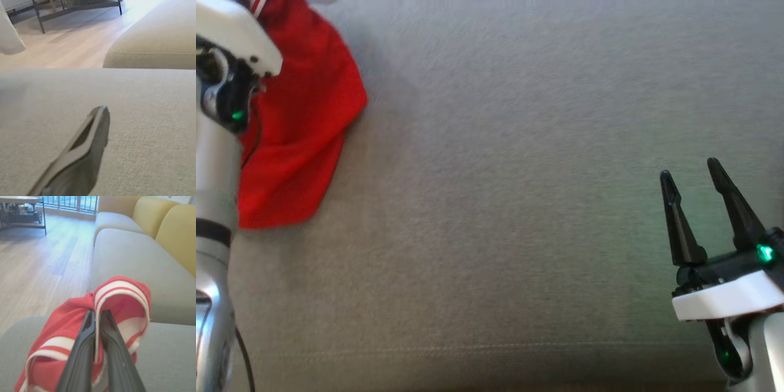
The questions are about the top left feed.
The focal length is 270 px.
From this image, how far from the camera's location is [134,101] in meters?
0.352

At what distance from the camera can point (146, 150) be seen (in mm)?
264

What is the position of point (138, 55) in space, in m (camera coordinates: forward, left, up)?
(0.658, -0.100, 0.106)

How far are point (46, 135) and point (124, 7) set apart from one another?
263.9 centimetres

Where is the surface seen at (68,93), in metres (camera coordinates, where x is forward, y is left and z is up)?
(0.420, 0.042, 0.007)

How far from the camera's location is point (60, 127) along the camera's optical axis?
34.1 cm

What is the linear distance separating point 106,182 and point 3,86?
322 millimetres

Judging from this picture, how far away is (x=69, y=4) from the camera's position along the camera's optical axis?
306.3cm

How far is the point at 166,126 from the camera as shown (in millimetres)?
290

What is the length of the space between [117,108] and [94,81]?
0.107 m

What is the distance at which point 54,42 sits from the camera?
2069 mm

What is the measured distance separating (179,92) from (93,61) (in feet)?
4.202

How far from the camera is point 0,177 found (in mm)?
291

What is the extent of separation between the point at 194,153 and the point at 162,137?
4.2cm

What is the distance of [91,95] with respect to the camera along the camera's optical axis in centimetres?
40.0

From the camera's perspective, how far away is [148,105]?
1.095 ft

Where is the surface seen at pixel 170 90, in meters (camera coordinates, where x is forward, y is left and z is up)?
(0.360, -0.098, 0.011)

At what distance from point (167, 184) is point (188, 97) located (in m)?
0.145
